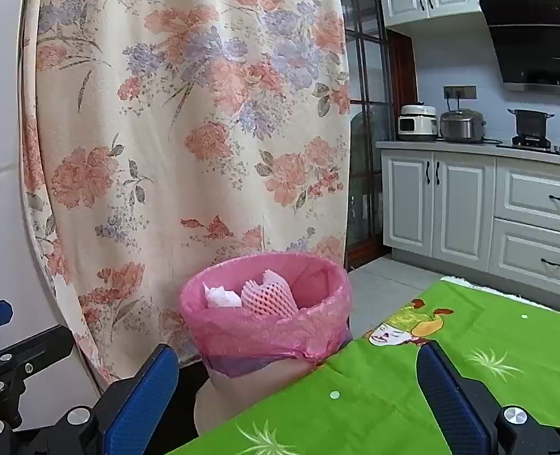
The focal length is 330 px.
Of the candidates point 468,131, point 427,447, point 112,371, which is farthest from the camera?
point 468,131

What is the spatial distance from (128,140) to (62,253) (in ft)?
0.684

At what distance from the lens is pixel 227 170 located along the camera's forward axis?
57.3 cm

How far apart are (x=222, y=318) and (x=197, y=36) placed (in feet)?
1.538

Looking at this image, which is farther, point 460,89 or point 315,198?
point 460,89

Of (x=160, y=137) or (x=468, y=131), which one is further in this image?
(x=468, y=131)

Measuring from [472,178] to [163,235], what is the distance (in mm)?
1600

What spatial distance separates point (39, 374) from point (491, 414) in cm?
61.3

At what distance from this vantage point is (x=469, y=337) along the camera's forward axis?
1.243ft

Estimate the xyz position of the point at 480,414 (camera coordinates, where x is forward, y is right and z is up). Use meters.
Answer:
(0.065, 0.052, -0.048)

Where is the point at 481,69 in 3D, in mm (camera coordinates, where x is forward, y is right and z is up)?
(1761, 1325, 1110)

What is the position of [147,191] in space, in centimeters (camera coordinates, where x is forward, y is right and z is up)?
(53.8, -22.7, 6.4)

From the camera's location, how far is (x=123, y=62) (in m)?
0.463

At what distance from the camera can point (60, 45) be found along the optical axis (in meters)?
0.383

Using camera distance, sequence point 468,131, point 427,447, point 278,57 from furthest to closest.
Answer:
point 468,131 → point 278,57 → point 427,447

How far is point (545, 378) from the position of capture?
26.7cm

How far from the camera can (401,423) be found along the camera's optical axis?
0.887 ft

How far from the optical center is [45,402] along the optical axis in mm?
416

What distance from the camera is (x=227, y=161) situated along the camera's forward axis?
0.570m

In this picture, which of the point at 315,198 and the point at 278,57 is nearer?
the point at 278,57

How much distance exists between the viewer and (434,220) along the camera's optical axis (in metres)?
1.814

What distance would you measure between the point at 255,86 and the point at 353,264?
68.05 inches

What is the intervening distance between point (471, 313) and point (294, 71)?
576 millimetres
